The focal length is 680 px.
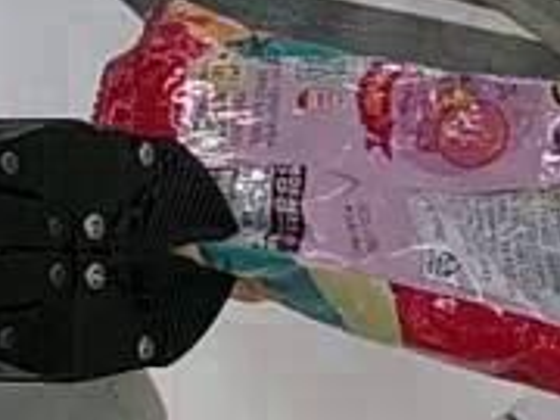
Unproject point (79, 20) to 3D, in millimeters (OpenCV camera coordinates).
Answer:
(-192, -188, 748)

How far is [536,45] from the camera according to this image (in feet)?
19.440

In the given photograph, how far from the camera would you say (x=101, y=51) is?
71.1cm

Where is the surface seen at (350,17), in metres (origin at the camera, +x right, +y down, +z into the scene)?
(0.427, -1.142, 4.075)

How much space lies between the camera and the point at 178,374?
40.5 centimetres

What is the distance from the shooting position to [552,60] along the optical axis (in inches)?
223.06

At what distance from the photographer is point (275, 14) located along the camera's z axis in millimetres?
3538

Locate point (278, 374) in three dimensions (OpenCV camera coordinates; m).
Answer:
(0.000, 0.103, 0.429)

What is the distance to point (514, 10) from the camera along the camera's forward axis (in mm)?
6495

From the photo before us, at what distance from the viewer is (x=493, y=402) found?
0.469 m

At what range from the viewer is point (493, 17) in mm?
6138

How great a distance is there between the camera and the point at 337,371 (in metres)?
0.446
